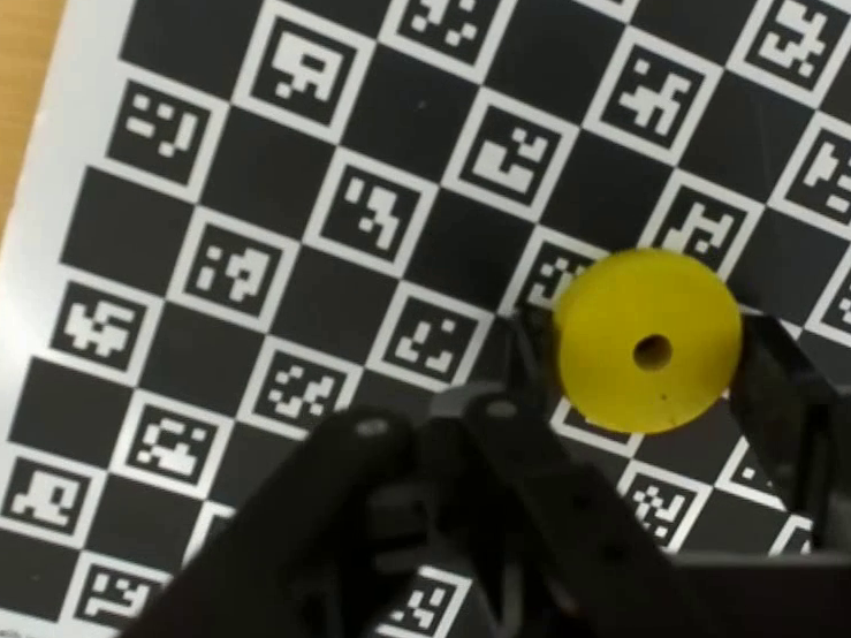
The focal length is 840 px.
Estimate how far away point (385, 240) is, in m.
0.16
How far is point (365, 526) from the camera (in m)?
0.10
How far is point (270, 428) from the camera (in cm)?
17.1
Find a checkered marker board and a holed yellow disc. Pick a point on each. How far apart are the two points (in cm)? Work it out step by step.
Checkered marker board: pixel (458, 61), depth: about 15.1 cm
Holed yellow disc: pixel (648, 324), depth: about 15.6 cm
Difference in the image plane: about 5.9 cm
Depth difference = 15.6 - 15.1 = 0.5 cm
Distance = sqrt(difference in the image plane^2 + depth difference^2) = sqrt(5.9^2 + 0.5^2) = 5.9 cm
